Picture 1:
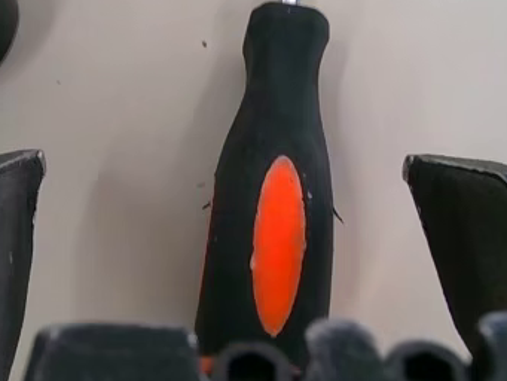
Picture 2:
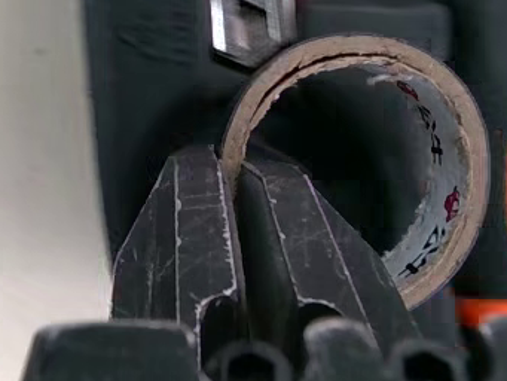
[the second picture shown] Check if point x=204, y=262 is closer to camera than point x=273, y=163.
Yes.
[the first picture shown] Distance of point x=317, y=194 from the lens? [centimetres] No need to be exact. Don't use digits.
Eleven centimetres.
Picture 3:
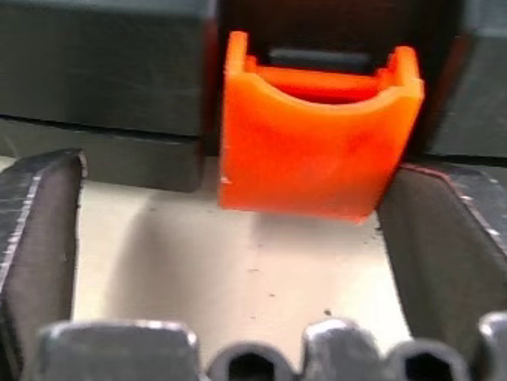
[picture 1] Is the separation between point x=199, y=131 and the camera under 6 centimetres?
No.
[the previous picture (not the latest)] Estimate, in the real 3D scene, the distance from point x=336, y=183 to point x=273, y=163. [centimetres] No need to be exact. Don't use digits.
Four centimetres.
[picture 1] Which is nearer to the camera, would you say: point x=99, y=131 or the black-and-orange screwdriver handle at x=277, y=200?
The black-and-orange screwdriver handle at x=277, y=200.
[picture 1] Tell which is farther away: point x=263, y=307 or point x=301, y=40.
Point x=301, y=40.
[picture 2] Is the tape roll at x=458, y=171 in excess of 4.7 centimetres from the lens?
Yes.
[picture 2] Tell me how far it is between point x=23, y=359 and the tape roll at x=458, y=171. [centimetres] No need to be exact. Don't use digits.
Ten centimetres.
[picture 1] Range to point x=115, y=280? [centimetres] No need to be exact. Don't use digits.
Twelve centimetres.
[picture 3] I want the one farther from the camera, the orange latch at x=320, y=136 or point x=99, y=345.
The orange latch at x=320, y=136.
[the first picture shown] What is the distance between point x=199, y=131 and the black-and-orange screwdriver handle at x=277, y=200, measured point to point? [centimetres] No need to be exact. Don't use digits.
Three centimetres.
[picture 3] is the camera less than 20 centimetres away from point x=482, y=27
Yes.
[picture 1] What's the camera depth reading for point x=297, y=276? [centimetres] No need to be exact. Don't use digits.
Eleven centimetres.
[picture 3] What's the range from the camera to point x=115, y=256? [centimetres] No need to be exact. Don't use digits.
Thirteen centimetres.
